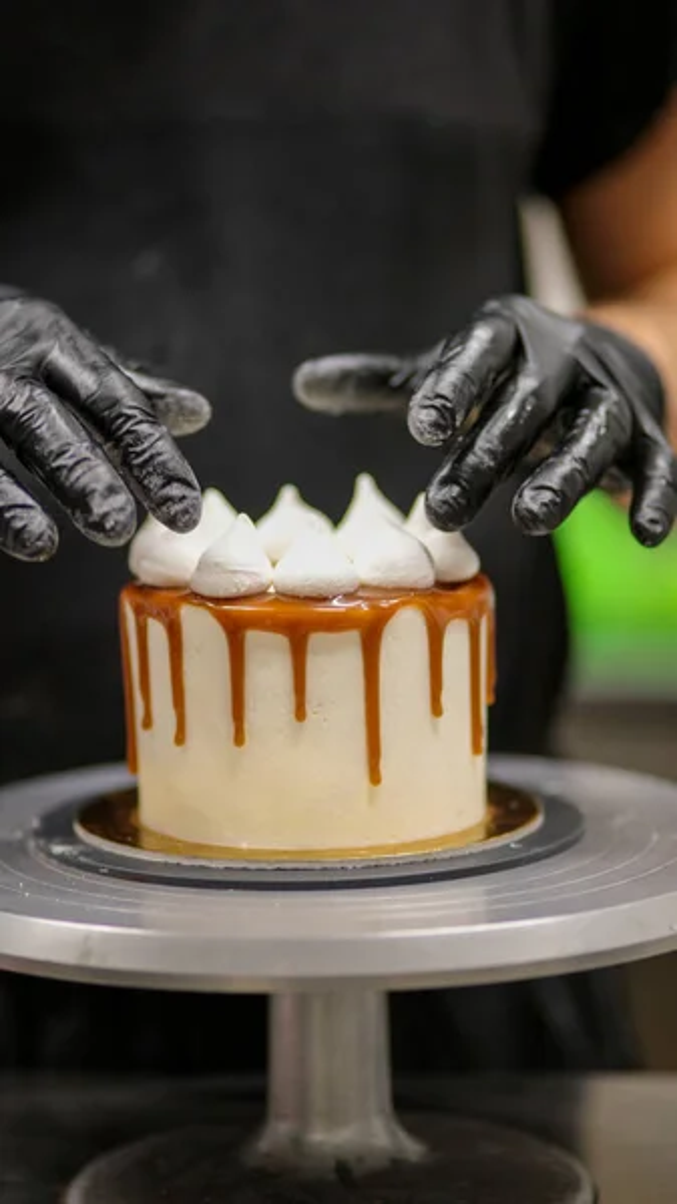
Query: Say the depth of the gold cake board.
A) 0.478 m
B) 1.039 m
C) 0.705 m
Result: B) 1.039 m
Query: In the real world, how wide is the cake at pixel (310, 681)?
A) 0.142 m
B) 0.092 m
C) 0.220 m
Result: A) 0.142 m
Query: How far does the gold cake board extend at its longest?
A) 0.101 m
B) 0.177 m
C) 0.057 m
D) 0.311 m
Result: B) 0.177 m
Query: Measure the straight-line distance from the gold cake board at pixel (143, 839) to the cake at pixel (310, 681).
A) 0.056 m
B) 0.091 m
C) 0.034 m
Result: B) 0.091 m
Query: What's the camera's distance to the cake at pixel (310, 681)?
A) 1.016 m
B) 3.441 m
C) 1.870 m
D) 0.552 m
Result: A) 1.016 m
